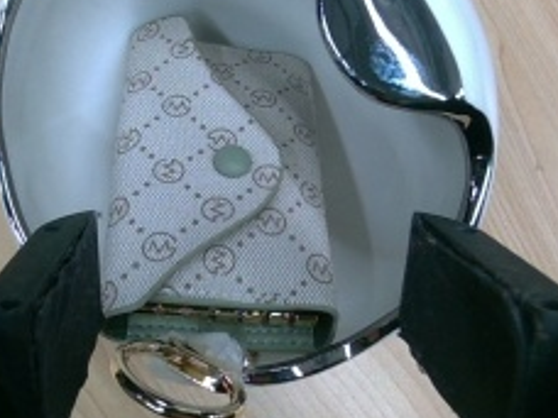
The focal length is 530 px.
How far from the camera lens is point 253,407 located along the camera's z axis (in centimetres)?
22.0

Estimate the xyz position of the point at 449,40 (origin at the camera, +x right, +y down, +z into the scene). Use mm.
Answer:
(34, -34, 113)

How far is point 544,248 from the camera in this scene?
0.257 metres

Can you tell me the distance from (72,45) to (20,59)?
2.5cm

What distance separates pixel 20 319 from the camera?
0.206 feet

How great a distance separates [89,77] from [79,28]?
0.055ft

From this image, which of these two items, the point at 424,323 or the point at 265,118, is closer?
the point at 424,323

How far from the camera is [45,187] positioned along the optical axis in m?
0.149

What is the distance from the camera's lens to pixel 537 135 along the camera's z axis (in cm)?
25.8

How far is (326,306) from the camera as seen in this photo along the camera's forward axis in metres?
0.137

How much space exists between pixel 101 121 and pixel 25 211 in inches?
1.81

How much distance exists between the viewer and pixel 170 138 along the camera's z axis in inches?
5.85

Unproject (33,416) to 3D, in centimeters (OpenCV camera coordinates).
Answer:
(-3.2, 2.7, 6.6)

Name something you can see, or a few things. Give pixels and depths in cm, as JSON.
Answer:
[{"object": "white dish", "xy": [59, 69], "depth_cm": 15.5}, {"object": "patterned key pouch", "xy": [216, 182], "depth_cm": 14.2}]

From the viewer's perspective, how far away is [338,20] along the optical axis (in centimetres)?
11.0

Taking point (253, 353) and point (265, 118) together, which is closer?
point (253, 353)

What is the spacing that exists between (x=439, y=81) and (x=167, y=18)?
0.337ft

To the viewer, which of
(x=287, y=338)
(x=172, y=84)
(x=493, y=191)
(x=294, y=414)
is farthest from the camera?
(x=493, y=191)
